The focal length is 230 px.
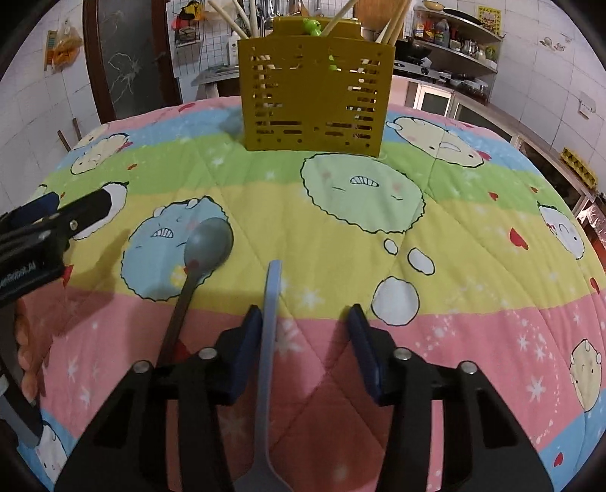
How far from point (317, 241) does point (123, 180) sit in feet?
0.83

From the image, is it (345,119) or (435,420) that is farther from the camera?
(345,119)

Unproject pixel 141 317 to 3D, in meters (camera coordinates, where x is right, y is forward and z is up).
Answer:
(-0.102, 0.116, -0.044)

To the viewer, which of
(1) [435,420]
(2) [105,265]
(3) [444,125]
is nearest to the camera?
(1) [435,420]

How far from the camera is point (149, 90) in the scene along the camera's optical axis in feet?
3.41

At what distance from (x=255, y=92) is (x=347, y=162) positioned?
0.395ft

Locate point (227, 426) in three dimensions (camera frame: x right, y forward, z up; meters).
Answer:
(-0.037, 0.084, -0.087)

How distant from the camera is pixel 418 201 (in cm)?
18.9

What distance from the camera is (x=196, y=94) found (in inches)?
46.95

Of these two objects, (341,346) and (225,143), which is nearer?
(341,346)

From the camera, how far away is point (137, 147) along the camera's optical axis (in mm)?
271

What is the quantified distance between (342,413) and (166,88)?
1.78m

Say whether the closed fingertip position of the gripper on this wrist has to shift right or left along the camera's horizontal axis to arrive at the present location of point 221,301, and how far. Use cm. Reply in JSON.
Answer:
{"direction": "left", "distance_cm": 5.0}

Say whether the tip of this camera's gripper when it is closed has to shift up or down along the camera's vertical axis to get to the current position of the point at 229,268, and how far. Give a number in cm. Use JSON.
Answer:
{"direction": "up", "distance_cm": 2.4}

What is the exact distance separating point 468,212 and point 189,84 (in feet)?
5.50

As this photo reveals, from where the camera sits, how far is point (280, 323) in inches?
4.77

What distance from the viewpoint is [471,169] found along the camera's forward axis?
229mm

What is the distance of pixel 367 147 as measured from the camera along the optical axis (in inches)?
9.33

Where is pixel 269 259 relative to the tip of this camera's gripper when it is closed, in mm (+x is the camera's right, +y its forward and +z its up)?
(-23, 18, 29)

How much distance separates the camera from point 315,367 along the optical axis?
10.6cm

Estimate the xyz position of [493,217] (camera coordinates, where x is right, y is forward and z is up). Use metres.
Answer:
(0.188, 0.174, 0.030)

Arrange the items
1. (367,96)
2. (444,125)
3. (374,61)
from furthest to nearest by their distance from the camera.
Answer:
(444,125) → (367,96) → (374,61)

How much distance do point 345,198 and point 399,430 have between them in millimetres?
167

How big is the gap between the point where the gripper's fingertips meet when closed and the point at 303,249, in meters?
0.04

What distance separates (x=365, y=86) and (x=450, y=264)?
0.599ft

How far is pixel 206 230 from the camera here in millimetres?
152
